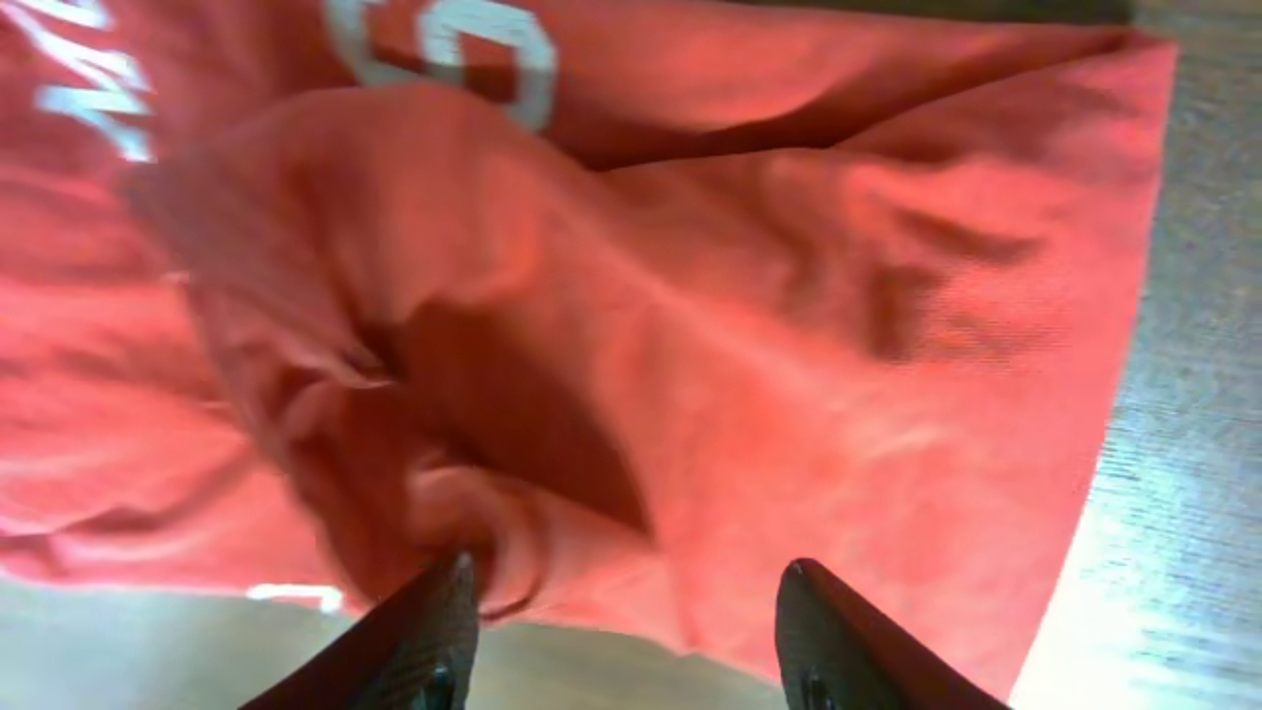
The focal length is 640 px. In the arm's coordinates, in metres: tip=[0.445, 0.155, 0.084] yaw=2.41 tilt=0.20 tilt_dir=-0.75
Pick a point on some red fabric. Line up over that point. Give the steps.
Red fabric: at (663, 336)
Where the gripper would land: (687, 366)
Offset right in the image ≈ -0.007 m
Offset up in the image ≈ 0.009 m
Image right, in the arm's axes = (cos(yaw), sin(yaw)) = (cos(2.41), sin(2.41)) = (-0.744, 0.668)
Image up, in the arm's axes = (-sin(yaw), cos(yaw)) = (-0.668, -0.744)
Move = offset right × image right + offset up × image up = -0.007 × (-0.744, 0.668) + 0.009 × (-0.668, -0.744) = (-0.001, -0.011) m
Target = tip + move = (0.445, 0.155) + (-0.001, -0.011) = (0.444, 0.144) m
Length of the move = √((-0.001)² + (-0.011)²) = 0.011 m
Lined up to begin with (within 0.02 m)? 0.011 < 0.02, so yes
